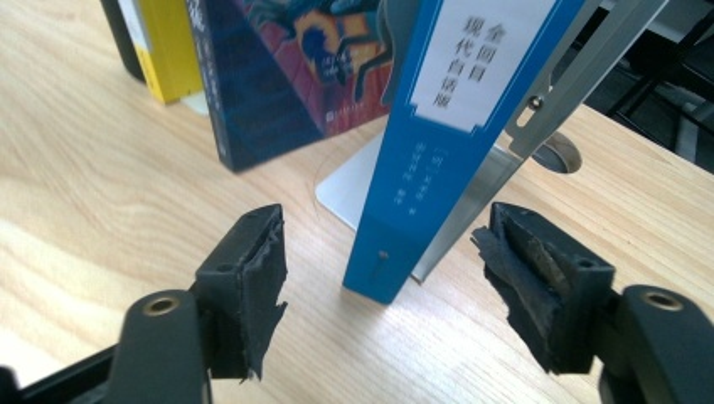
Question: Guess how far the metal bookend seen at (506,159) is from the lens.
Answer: about 0.263 m

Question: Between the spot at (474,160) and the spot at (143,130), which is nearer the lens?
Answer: the spot at (474,160)

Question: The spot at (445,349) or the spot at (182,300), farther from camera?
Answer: the spot at (445,349)

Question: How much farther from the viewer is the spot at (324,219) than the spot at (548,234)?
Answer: about 0.133 m

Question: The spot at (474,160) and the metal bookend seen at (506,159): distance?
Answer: about 0.179 m

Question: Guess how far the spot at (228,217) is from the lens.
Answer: about 0.202 m

